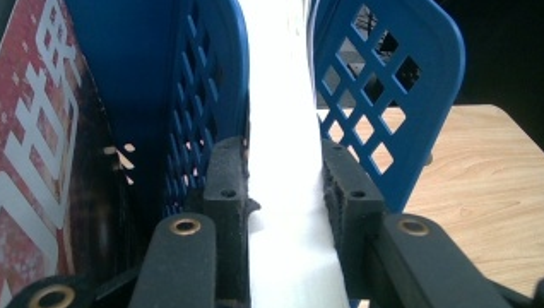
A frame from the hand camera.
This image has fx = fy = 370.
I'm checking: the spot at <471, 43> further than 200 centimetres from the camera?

nope

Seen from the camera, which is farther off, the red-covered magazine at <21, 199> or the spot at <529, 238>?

Probably the spot at <529, 238>.

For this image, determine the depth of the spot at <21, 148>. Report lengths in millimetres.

It's roughly 88 millimetres from the lens.

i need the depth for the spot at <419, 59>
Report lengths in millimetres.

It's roughly 152 millimetres from the lens.

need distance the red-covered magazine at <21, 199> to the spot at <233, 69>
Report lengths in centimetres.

The distance is about 6.1 centimetres.

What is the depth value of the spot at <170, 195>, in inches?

8.8 inches, roughly.

